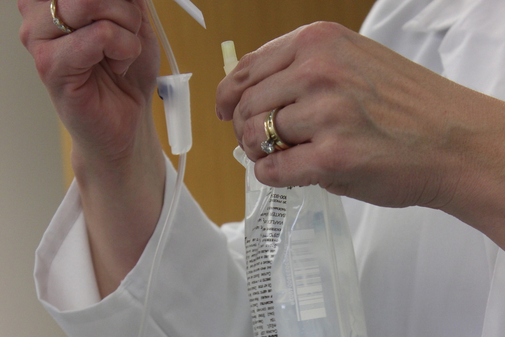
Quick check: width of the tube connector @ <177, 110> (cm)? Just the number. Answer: 1.4
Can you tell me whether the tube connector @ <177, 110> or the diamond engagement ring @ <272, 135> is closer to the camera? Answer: diamond engagement ring
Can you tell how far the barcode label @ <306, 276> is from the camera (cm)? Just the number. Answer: 33.0
